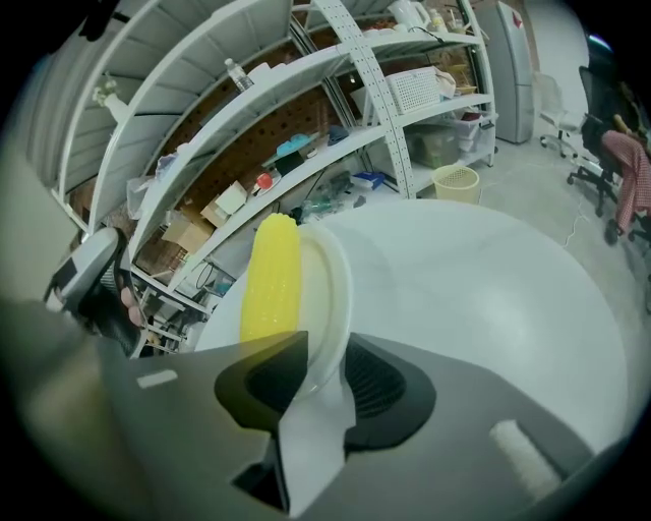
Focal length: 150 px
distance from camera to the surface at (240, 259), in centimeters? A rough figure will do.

Close to 138 centimeters.

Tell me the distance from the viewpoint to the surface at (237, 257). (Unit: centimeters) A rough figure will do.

Approximately 144 centimeters.

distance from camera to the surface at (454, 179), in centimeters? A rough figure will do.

I'd estimate 74 centimeters.

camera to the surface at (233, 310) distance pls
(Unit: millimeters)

Depth: 199 millimeters.

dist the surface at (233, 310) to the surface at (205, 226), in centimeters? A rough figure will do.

About 94 centimeters, straight-line.

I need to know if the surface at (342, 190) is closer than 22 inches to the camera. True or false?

false

